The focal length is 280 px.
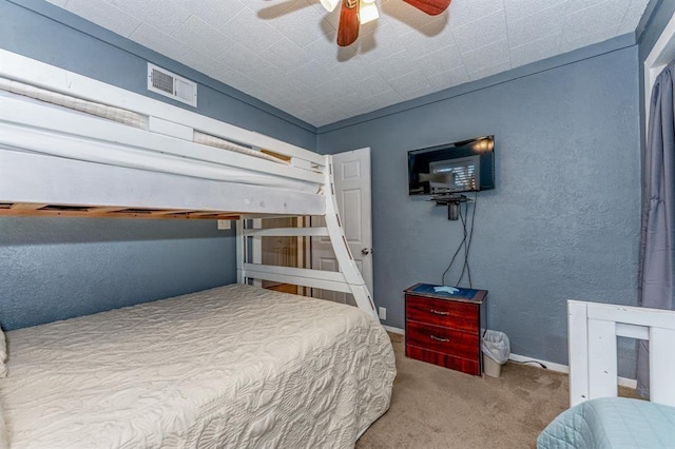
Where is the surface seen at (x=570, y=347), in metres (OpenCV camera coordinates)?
(0.86, 0.46, 1.05)

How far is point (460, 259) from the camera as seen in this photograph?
263cm

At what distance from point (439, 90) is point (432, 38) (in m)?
0.81

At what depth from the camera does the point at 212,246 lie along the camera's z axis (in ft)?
8.31

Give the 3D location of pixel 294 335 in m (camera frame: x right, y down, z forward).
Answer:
(-0.20, 0.51, 1.30)

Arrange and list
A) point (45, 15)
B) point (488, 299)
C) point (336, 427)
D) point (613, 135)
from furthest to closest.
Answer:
point (488, 299) → point (613, 135) → point (45, 15) → point (336, 427)

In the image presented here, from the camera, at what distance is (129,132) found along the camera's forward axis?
3.30 ft

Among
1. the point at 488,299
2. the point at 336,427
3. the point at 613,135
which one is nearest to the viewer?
the point at 336,427

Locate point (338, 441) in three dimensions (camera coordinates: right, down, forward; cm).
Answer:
(0, 100, 132)

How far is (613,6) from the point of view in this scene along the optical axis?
1708mm

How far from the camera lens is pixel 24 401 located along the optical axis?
2.71ft

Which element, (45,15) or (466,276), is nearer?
(45,15)

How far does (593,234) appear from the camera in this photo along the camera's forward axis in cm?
210

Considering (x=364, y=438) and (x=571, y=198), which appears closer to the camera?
(x=364, y=438)

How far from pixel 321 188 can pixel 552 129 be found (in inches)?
75.0

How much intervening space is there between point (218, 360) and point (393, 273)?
2.20 meters

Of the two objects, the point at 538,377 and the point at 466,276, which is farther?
the point at 466,276

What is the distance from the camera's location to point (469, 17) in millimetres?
1775

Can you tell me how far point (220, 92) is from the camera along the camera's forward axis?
2553 millimetres

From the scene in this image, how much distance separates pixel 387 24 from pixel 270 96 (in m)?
1.37

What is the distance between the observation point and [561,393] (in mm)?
1909

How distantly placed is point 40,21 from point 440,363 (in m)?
3.49

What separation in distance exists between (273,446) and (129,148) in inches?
47.6
